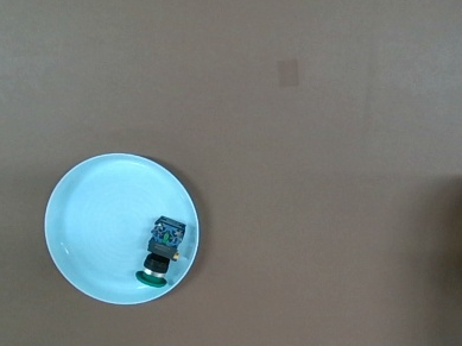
What does the blue plate measure across? Tell me briefly.
roughly 0.180m
